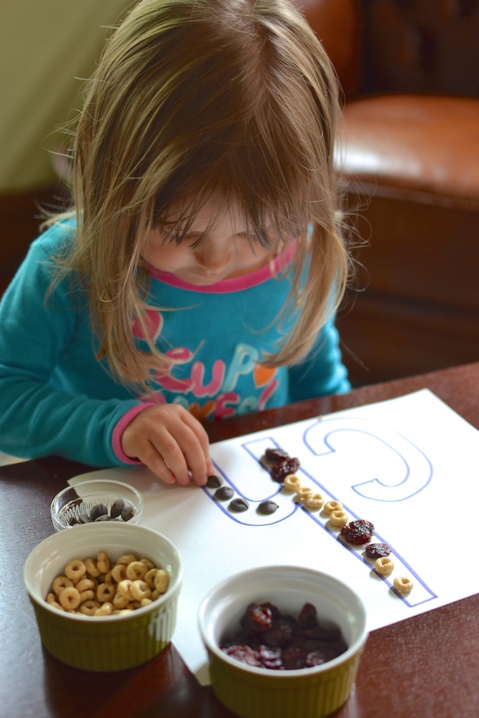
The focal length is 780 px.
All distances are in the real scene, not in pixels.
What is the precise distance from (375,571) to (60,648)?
26 cm

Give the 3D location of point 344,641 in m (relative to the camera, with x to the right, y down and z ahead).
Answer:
(0.07, 0.19, 0.51)

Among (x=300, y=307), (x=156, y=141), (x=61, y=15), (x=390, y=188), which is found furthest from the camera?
(x=61, y=15)

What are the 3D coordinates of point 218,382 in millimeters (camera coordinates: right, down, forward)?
(-28, 30, 1002)

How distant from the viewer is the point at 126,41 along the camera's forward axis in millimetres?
714

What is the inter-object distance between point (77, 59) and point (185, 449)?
5.58 feet

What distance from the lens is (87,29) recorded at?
2100 mm

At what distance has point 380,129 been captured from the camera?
1624mm

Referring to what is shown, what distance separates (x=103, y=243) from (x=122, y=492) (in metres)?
0.24

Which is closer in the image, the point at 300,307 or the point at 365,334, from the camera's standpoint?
the point at 300,307

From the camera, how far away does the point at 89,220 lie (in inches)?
30.1

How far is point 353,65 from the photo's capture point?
1.82m

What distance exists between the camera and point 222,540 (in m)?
0.68

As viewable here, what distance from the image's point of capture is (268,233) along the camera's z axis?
0.74 meters

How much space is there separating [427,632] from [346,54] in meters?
1.49

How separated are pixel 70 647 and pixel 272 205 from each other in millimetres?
407

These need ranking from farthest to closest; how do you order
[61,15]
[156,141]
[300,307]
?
1. [61,15]
2. [300,307]
3. [156,141]

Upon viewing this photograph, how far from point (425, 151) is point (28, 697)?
4.29 ft

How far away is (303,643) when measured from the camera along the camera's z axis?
517 mm

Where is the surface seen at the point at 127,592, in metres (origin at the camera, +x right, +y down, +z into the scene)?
(-0.08, 0.16, 0.54)

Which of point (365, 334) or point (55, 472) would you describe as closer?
point (55, 472)

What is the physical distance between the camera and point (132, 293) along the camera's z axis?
794 millimetres

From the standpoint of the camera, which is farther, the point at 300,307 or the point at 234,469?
the point at 300,307
